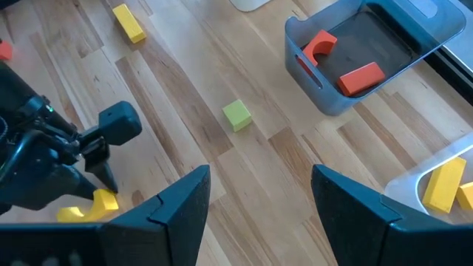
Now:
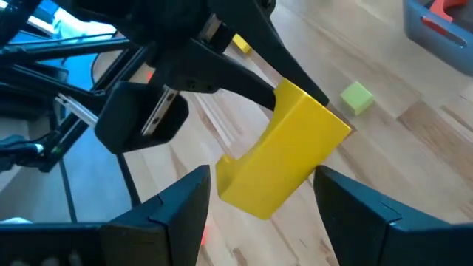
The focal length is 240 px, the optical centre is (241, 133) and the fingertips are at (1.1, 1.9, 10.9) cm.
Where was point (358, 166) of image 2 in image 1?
[231, 183]
